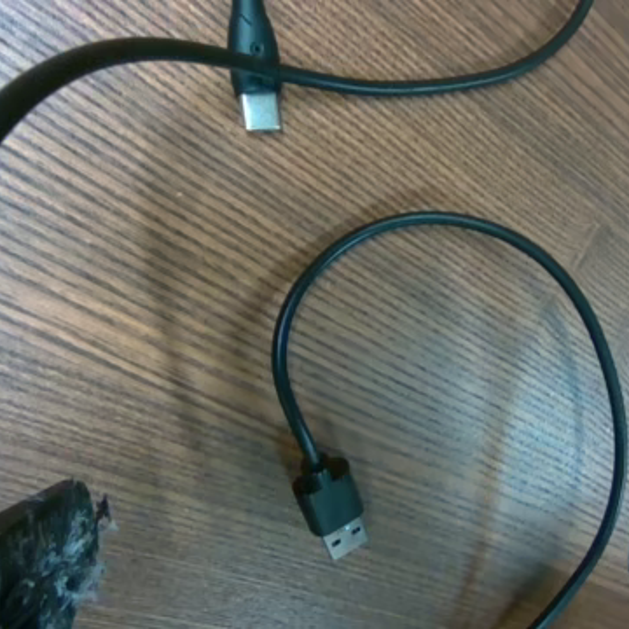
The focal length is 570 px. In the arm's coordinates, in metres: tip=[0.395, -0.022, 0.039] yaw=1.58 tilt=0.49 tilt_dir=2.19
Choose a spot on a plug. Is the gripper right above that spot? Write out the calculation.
Plug: pixel (327, 497)
Spot straight below the gripper: (290, 421)
Error right in the picture ≈ 0.009 m
Error up in the picture ≈ -0.020 m
Picture right, in the arm's axes = (cos(yaw), sin(yaw)) = (cos(1.58), sin(1.58)) = (-0.009, 1.000)
Picture up, in the arm's axes = (-sin(yaw), cos(yaw)) = (-1.000, -0.009)
Move = error right × picture right + error up × picture up = 0.009 × (-0.009, 1.000) + (-0.020) × (-1.000, -0.009) = (0.020, 0.009) m
Target = tip + move = (0.395, -0.022) + (0.020, 0.009) = (0.415, -0.013) m
Distance to move = √(0.020² + 0.009²) = 0.022 m
Lined up (within 0.02 m)? 0.022 ≥ 0.02, so no
